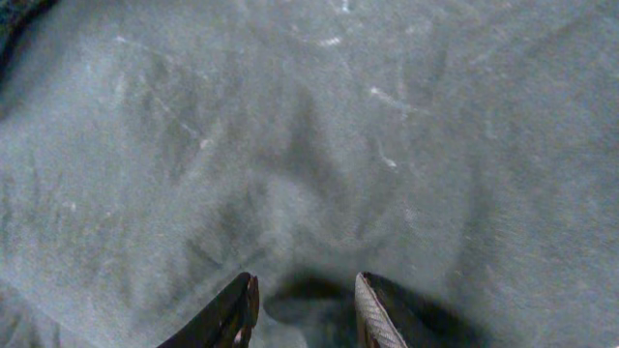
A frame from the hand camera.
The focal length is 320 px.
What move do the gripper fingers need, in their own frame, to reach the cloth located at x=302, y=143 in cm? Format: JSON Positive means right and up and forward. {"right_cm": -0.2, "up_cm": 2.6, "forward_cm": 5.7}
